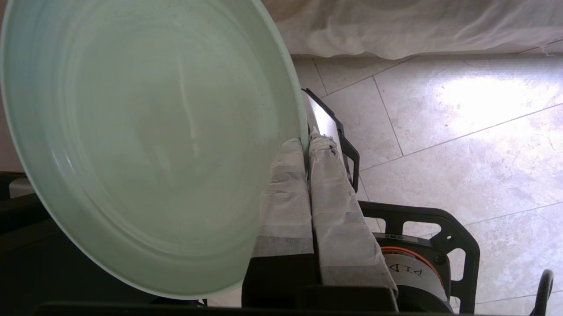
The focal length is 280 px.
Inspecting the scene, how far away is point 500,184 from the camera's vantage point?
106.9 cm

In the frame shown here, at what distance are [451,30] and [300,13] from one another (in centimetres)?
33.4

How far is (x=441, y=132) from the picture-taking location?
109.2 centimetres

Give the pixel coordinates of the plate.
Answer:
(145, 140)

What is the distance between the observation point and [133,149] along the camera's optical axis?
19.2cm

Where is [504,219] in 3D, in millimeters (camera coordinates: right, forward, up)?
(859, 1092, -234)

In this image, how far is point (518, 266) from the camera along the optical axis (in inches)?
43.78

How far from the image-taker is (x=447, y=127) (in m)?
1.082

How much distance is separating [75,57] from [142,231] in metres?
0.118

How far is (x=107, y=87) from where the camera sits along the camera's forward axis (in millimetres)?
176

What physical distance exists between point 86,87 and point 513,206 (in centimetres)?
136.1

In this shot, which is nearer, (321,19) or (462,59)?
(321,19)

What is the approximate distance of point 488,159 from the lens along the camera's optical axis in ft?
3.491

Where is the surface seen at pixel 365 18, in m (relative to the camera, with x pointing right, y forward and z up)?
(0.186, 0.635, 0.316)

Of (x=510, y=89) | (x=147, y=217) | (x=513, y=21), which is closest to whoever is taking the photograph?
(x=147, y=217)

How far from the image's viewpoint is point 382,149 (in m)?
1.165

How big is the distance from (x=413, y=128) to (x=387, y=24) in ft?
1.916

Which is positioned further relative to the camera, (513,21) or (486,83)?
(486,83)
